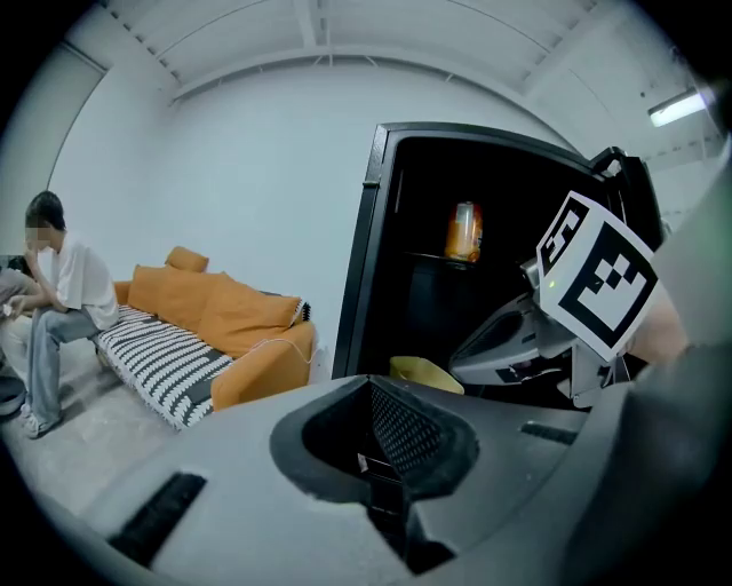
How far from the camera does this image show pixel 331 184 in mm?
857

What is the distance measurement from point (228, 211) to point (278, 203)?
380 millimetres

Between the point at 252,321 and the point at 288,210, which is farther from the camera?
the point at 288,210

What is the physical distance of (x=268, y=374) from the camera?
0.453 meters

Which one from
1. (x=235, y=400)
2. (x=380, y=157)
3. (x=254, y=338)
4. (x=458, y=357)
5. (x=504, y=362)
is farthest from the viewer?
(x=254, y=338)

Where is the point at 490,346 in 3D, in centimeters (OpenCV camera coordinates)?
(13.7, 5.9, 16.1)

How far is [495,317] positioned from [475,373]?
70 mm

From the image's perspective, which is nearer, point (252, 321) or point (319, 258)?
point (252, 321)

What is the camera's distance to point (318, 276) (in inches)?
35.61

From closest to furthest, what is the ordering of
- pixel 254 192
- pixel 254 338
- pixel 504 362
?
pixel 504 362 → pixel 254 338 → pixel 254 192

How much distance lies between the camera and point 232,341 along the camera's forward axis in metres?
0.647

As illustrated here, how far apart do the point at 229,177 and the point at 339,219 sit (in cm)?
86.4

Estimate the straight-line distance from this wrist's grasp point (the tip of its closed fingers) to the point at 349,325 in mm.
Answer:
102

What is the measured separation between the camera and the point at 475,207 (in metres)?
0.246

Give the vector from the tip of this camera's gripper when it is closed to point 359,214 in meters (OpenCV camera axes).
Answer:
(-0.015, -0.149, 0.090)

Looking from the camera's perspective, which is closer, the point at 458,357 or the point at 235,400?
the point at 458,357

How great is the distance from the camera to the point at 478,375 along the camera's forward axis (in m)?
0.131

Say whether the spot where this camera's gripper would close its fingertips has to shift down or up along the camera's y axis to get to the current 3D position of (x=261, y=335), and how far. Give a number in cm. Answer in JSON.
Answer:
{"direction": "down", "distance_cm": 13.3}

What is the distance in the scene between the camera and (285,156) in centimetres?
84.4

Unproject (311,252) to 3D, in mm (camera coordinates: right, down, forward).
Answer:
(-290, -219, 892)

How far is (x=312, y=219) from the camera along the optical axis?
875 mm

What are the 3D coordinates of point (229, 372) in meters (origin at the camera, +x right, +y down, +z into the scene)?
(-0.348, 0.204, 0.350)

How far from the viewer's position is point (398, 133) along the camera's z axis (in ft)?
0.588

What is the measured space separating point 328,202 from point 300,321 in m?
0.665

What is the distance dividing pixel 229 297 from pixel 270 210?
1.766 ft

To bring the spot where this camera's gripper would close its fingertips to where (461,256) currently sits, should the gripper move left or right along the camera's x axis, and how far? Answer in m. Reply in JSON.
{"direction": "right", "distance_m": 0.148}
